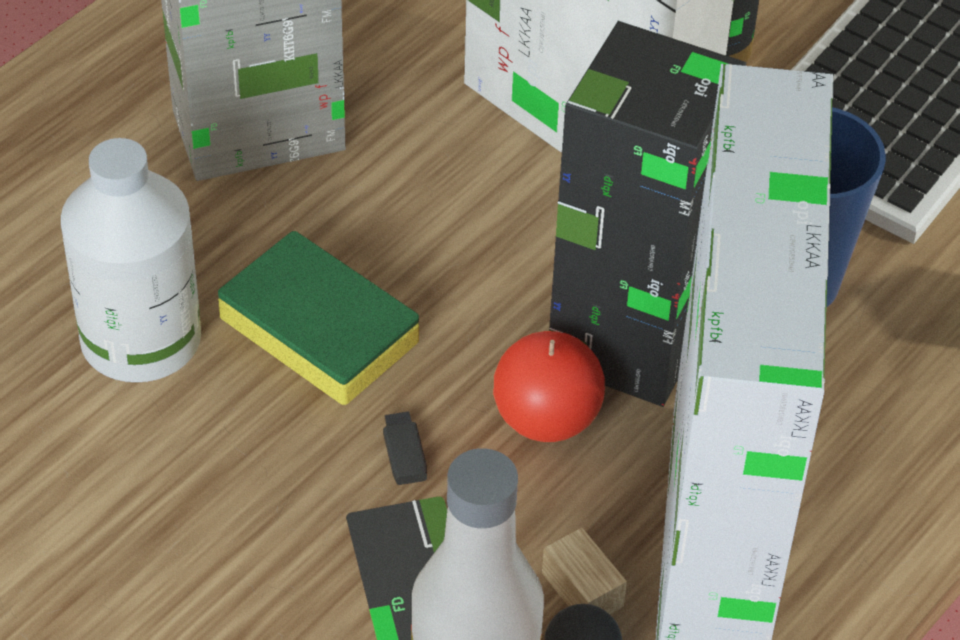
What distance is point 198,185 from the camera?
1446 millimetres

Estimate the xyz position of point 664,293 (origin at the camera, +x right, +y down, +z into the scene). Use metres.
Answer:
(0.098, -0.014, 1.274)

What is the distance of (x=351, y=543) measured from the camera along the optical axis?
128.0 cm

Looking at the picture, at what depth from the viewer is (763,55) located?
1.53m

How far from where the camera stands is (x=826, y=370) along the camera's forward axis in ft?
4.48

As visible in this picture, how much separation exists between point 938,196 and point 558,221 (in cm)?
28.5

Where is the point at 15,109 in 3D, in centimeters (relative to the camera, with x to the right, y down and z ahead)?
(-28.6, -13.0, 148.4)

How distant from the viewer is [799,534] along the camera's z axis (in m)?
1.29

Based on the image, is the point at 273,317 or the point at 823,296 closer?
the point at 823,296

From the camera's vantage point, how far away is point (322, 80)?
4.648 feet

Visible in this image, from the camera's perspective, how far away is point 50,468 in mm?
1308

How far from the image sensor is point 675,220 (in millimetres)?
1230

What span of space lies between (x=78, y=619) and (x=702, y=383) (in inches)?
15.64

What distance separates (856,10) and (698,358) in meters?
0.56

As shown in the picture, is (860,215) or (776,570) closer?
(776,570)

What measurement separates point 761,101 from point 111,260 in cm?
36.3

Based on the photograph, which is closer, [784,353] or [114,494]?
[784,353]
